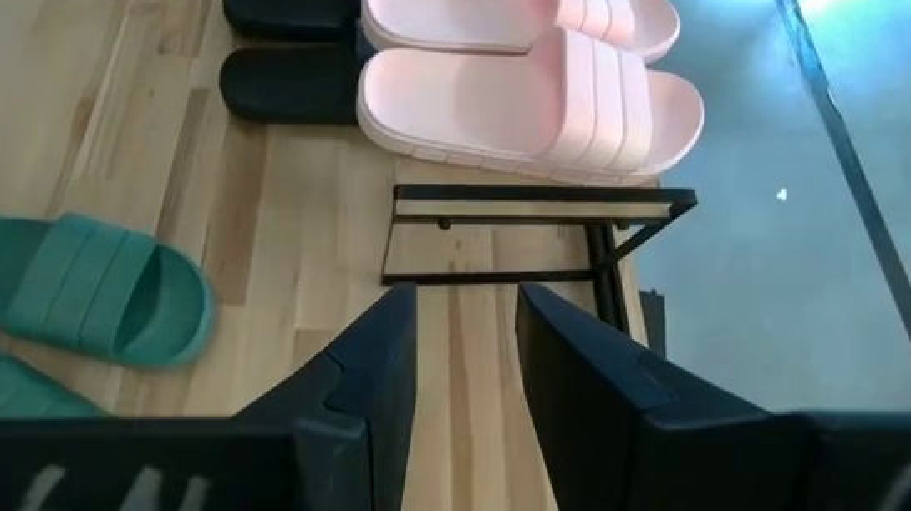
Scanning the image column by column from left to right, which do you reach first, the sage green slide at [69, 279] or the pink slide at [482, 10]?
the sage green slide
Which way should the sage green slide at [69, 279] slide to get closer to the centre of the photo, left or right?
right
